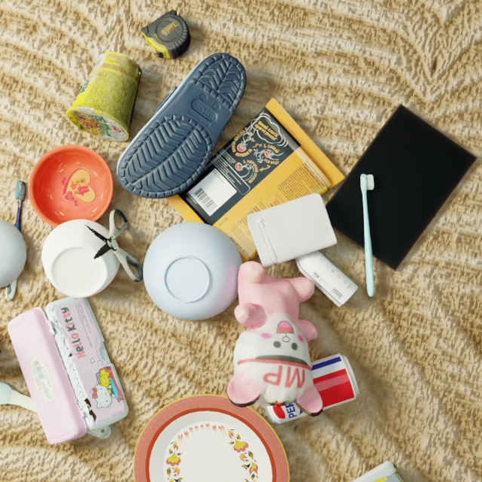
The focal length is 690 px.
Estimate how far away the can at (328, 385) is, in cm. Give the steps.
Endpoints: (264, 406), (354, 376)
Physical size ≈ 13.7 cm
Apparent size = sqrt((354 - 264)^2 + (406 - 376)^2) = 95 px
Distance from the camera = focal length * physical size / apparent size = 690 * 13.7 / 95 = 99.5 cm
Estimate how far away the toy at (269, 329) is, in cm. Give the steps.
Endpoints: (255, 261), (243, 406)
Physical size ≈ 20.0 cm
Apparent size = sqrt((255 - 243)^2 + (406 - 261)^2) = 145 px
Distance from the camera = focal length * physical size / apparent size = 690 * 20.0 / 145 = 95.2 cm
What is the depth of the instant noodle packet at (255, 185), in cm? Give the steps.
Endpoints: (184, 220), (293, 120)
Physical size ≈ 22.2 cm
Apparent size = sqrt((293 - 184)^2 + (220 - 120)^2) = 148 px
Distance from the camera = focal length * physical size / apparent size = 690 * 22.2 / 148 = 103.5 cm
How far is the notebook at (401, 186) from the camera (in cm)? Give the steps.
Endpoints: (439, 130), (355, 243)
Physical size ≈ 21.0 cm
Apparent size = sqrt((439 - 355)^2 + (243 - 130)^2) = 141 px
Distance from the camera = focal length * physical size / apparent size = 690 * 21.0 / 141 = 102.8 cm
